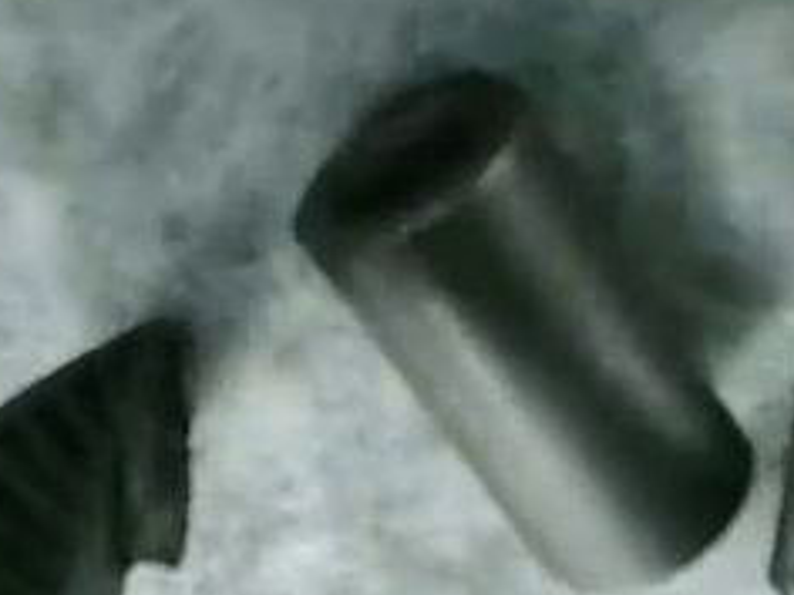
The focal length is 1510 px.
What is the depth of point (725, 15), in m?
0.10
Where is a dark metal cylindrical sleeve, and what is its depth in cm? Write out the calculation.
Position in the image: (526, 331)
Edges: (375, 106), (708, 546)
Apparent size = sqrt((708 - 375)^2 + (546 - 106)^2) = 552 px
Physical size: about 3.9 cm
Depth = focal length * physical size / apparent size = 1510 * 3.9 / 552 = 10.7 cm
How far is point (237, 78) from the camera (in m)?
0.10
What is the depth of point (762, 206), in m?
0.10
